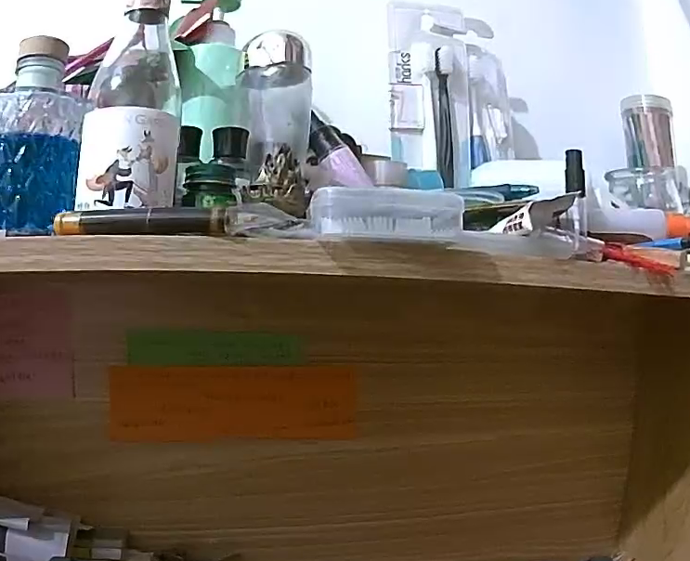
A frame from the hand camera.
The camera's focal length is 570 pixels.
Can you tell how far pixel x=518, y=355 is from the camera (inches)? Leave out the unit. 20.4
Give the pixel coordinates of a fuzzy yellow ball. Not in this picture.
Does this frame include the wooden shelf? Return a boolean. True
